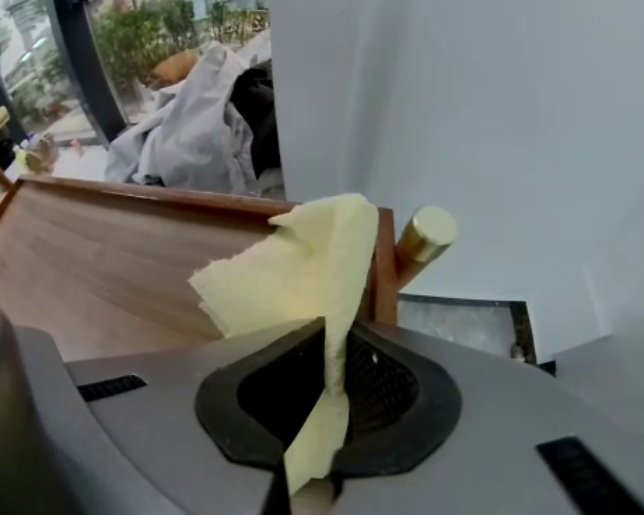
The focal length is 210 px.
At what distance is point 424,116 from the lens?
206mm

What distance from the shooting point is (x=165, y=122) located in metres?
0.263

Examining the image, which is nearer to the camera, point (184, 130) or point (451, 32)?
point (451, 32)

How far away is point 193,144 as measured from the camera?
277mm

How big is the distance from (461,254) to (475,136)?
33.7 cm

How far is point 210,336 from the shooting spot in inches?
4.84

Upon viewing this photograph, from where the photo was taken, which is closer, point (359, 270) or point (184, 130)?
point (359, 270)

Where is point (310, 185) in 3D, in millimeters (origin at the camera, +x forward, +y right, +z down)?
(332, -20, -118)

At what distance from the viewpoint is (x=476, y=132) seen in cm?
20.7

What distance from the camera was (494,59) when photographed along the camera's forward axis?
12.2 centimetres

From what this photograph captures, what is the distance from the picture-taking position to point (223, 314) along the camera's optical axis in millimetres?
134

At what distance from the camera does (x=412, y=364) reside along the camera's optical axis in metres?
0.067

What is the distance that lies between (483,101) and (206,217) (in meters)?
0.322

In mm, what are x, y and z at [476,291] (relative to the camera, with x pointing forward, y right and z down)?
(671, 554, 144)

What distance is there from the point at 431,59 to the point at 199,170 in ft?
1.193

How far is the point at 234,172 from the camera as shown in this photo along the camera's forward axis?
312 mm

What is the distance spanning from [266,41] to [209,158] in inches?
20.88

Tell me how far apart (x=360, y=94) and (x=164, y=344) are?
0.291m

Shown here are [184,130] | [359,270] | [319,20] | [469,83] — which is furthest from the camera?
[184,130]

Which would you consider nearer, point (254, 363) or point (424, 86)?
point (254, 363)

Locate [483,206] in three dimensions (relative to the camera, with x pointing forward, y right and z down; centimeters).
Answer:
(31.9, 29.5, -8.3)

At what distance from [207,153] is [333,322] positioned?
32.3 centimetres

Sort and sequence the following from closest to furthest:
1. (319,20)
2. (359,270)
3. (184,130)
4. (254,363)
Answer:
(254,363), (359,270), (319,20), (184,130)
